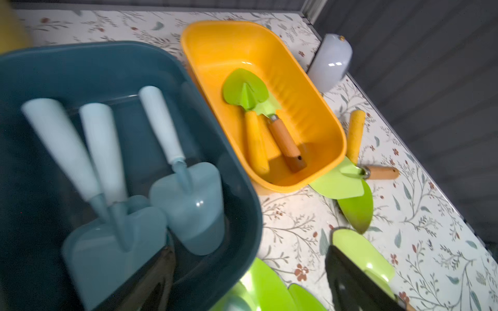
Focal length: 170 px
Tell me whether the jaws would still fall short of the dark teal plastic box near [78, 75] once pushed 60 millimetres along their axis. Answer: Yes
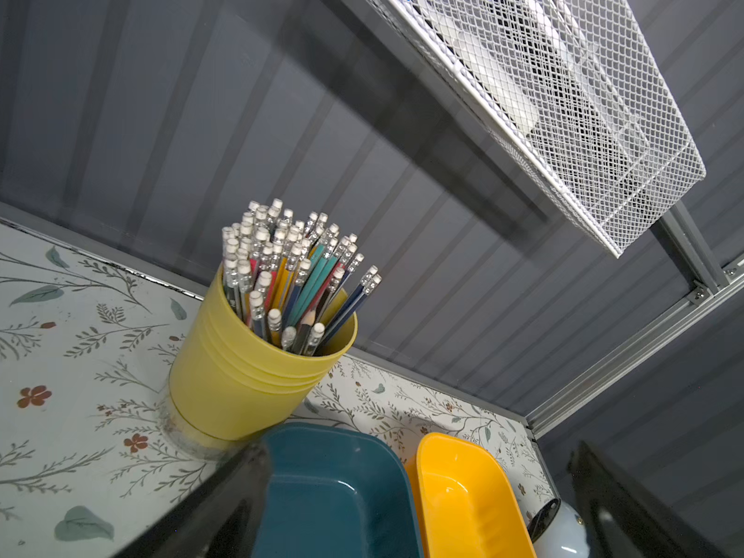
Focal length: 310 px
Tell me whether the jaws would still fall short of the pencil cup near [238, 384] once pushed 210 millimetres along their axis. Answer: No
